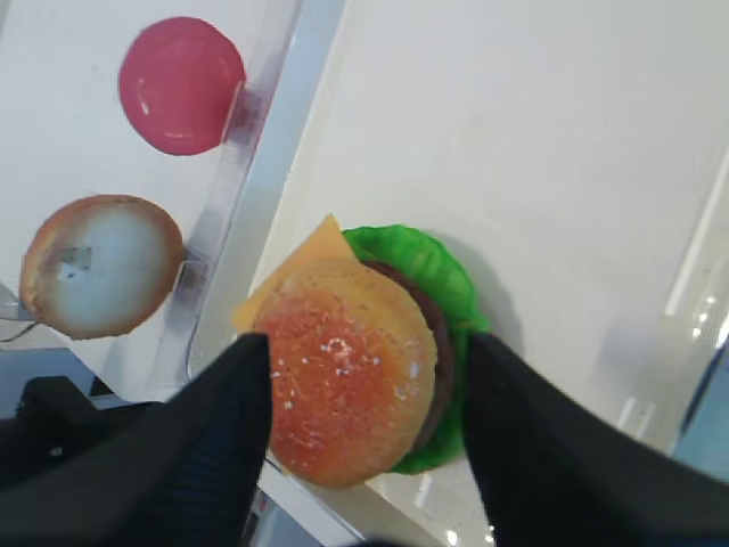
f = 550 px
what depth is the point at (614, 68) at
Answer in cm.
24.1 cm
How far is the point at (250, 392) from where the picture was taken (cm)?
10.2 cm
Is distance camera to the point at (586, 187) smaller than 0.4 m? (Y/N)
Y
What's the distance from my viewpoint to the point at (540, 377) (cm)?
9.7 cm
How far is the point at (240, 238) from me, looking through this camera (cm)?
33.6 cm
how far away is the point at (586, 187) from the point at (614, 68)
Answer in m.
0.052 m
